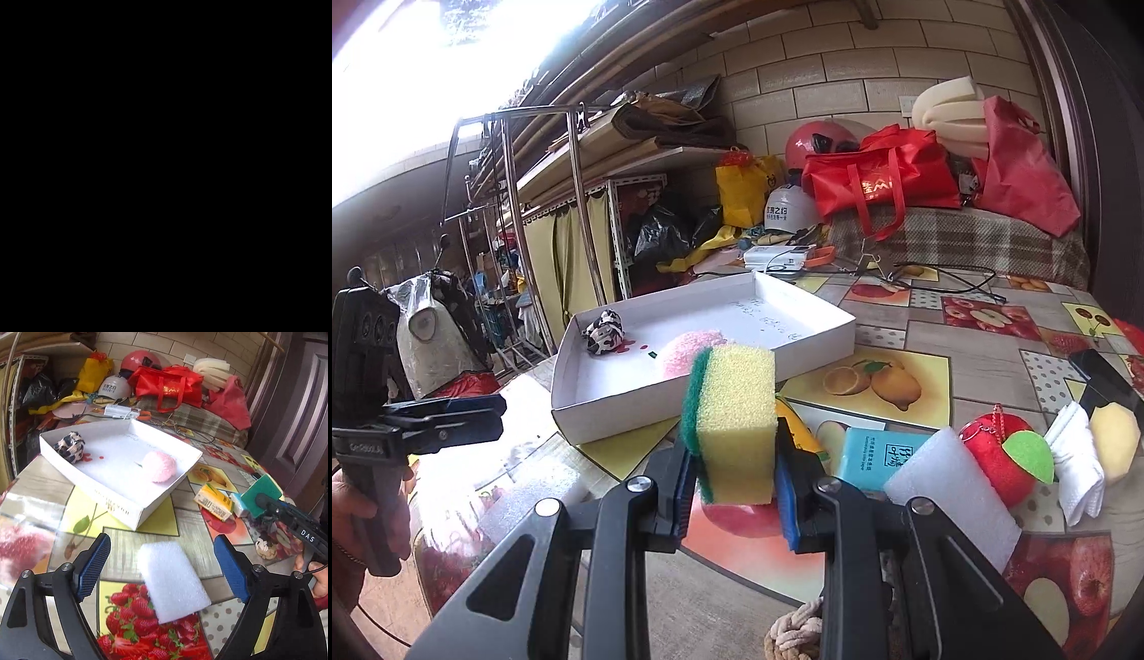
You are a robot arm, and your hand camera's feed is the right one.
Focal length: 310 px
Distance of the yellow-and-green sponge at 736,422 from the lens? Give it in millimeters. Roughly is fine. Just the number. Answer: 89
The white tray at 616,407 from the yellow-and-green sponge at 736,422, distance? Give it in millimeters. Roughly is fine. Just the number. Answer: 172
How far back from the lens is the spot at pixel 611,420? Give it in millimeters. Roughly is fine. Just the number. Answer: 235
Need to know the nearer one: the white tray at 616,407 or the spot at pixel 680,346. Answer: white tray at 616,407
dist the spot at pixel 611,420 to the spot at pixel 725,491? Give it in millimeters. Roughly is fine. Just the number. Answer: 161
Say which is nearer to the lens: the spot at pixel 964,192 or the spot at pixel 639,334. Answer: spot at pixel 639,334
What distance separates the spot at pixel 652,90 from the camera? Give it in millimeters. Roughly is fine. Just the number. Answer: 1159
